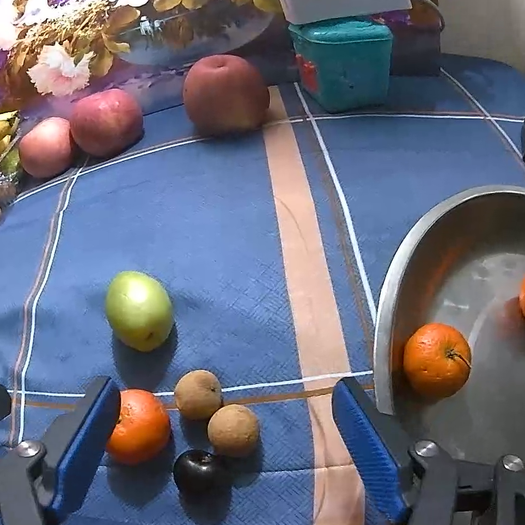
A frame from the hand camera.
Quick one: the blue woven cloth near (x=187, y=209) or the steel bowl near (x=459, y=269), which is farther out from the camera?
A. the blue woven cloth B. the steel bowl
A.
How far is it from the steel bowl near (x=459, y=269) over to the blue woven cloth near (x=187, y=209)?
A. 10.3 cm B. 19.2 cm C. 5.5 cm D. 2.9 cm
B.
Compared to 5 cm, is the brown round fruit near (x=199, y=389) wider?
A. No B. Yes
A.
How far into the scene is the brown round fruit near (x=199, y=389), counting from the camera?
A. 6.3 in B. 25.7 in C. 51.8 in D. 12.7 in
A.
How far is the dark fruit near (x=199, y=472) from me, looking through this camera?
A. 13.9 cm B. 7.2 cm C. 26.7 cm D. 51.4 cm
A.
